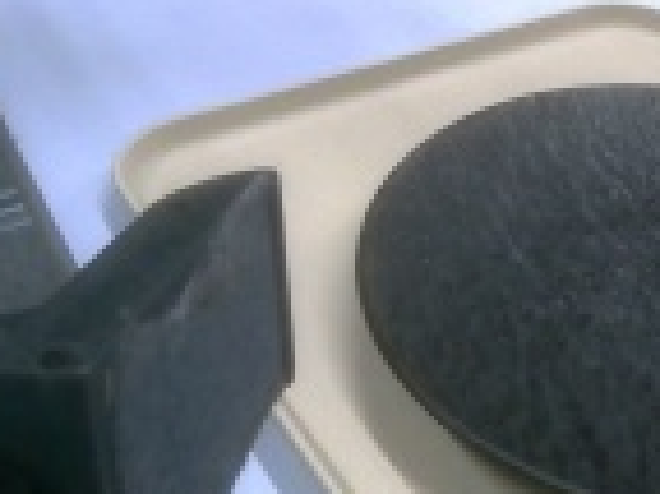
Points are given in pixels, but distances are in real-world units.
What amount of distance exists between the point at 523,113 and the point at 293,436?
152mm

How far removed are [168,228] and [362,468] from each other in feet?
0.669

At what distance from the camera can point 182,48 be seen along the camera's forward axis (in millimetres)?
465

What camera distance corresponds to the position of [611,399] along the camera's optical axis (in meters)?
0.263

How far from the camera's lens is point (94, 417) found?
6.8cm

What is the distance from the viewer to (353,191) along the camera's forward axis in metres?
0.375

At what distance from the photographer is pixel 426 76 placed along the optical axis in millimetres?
437

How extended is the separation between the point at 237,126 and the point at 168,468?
0.338m

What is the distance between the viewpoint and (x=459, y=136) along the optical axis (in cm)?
35.7

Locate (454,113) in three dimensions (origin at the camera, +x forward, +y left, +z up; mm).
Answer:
(415, -52, 56)

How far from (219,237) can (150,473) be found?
0.020 metres

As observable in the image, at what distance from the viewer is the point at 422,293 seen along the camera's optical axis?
0.976 feet

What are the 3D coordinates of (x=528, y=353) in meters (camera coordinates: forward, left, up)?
(0.278, -0.055, -0.030)

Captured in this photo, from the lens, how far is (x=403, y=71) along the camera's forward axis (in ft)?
1.419

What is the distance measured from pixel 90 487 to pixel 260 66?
39.3 centimetres

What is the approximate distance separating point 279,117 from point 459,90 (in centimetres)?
7.7

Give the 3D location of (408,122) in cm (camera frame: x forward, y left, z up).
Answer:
(41.0, -3.3, 5.1)

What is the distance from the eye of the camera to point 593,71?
0.436 meters
